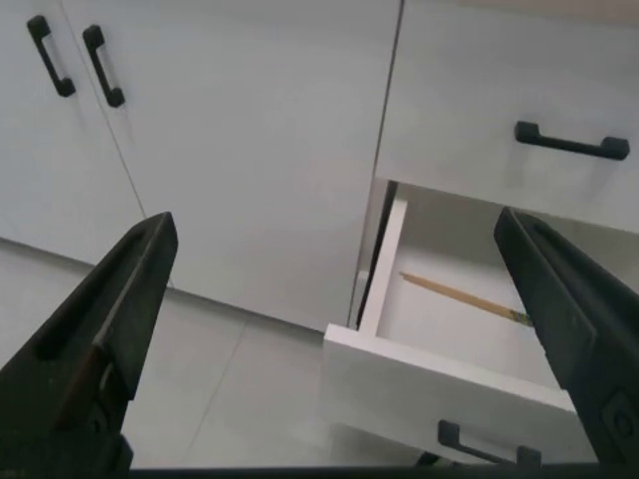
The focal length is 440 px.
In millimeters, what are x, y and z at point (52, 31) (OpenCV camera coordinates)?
(-324, -252, 511)

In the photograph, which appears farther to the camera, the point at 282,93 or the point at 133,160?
the point at 133,160

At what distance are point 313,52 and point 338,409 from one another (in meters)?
0.396

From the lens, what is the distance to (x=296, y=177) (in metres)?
0.583

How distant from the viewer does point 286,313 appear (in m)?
0.849

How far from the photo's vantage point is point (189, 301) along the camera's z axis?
1.006 m

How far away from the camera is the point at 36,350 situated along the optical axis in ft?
0.248

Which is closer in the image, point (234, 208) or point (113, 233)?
point (234, 208)

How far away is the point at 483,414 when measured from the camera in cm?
42.1

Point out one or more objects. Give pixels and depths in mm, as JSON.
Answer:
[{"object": "drawer", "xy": [466, 399], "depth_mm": 411}, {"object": "chopsticks", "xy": [466, 298], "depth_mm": 639}]

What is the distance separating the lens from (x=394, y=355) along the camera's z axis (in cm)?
39.7

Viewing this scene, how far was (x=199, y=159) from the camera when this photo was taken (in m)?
0.605

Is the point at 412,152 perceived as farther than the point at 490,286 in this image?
No

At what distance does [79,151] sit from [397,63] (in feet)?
1.663

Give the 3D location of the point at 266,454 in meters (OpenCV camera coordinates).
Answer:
(-0.103, 0.407, 0.814)

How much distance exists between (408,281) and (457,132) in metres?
0.253

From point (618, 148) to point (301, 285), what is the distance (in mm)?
499

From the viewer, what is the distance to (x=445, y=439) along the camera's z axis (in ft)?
1.483
